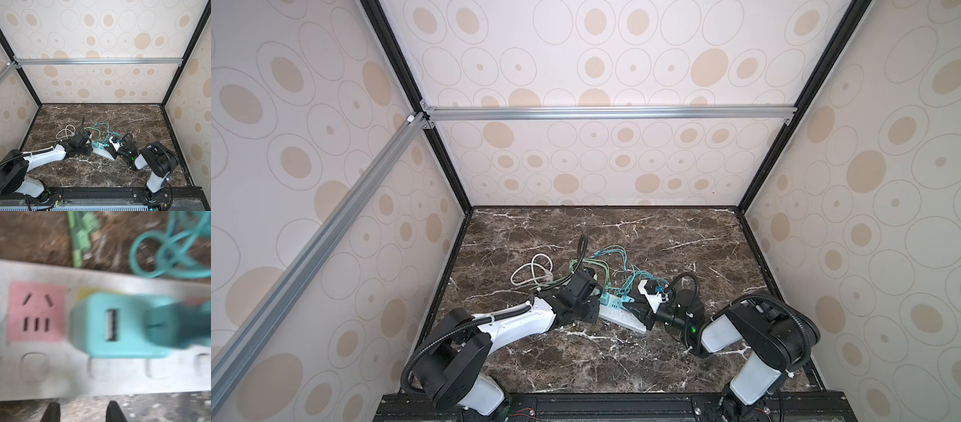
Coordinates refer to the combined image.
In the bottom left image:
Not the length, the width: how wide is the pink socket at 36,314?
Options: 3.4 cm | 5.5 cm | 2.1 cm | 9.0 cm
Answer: 3.4 cm
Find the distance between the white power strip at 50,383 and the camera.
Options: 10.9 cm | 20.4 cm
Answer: 10.9 cm
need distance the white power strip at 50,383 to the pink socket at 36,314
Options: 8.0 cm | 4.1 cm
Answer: 4.1 cm
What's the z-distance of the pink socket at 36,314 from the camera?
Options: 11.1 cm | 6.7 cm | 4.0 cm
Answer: 11.1 cm
